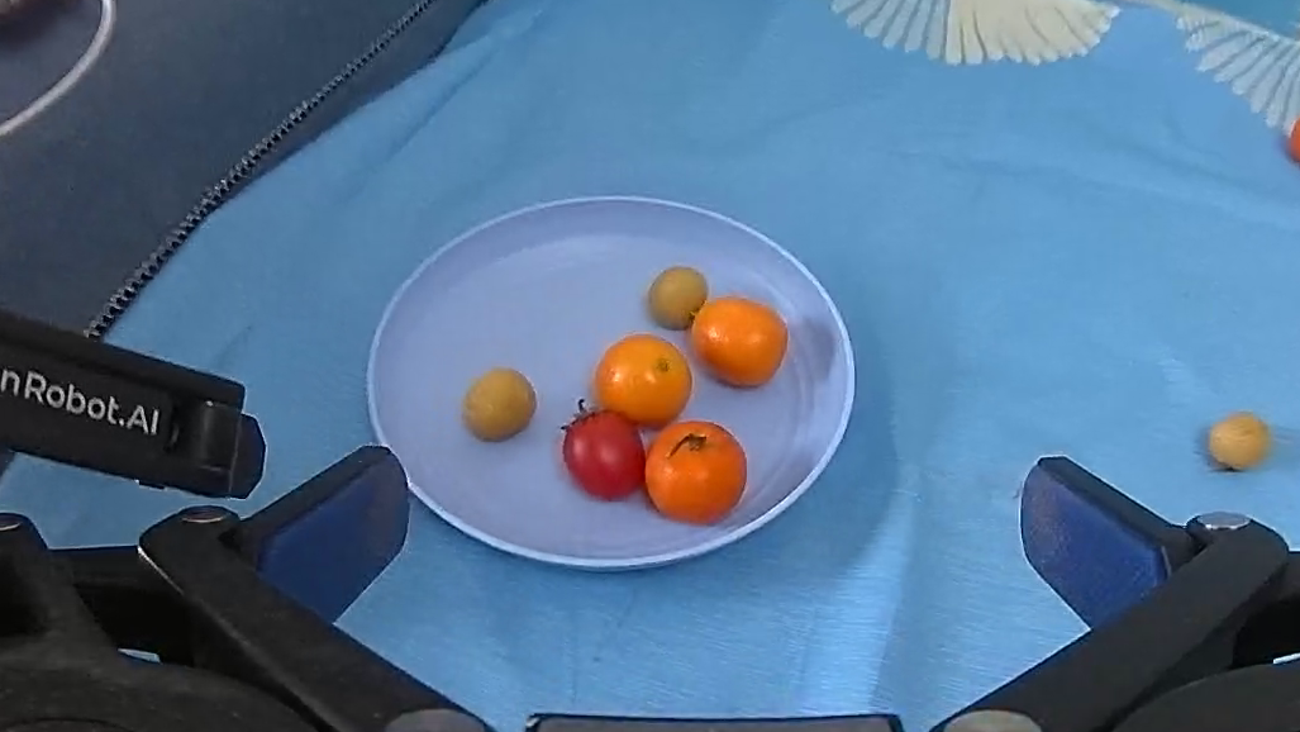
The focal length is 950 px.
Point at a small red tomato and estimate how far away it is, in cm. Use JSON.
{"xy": [603, 448], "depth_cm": 34.0}
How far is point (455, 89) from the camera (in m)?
0.533
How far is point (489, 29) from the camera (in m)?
0.614
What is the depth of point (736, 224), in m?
0.436
